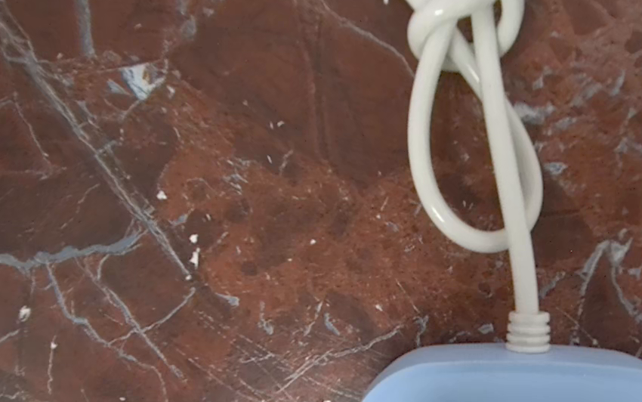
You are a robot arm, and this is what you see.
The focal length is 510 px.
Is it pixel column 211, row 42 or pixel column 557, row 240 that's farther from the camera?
pixel column 211, row 42
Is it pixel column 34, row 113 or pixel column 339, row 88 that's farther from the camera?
pixel column 34, row 113
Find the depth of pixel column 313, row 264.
16.2 cm
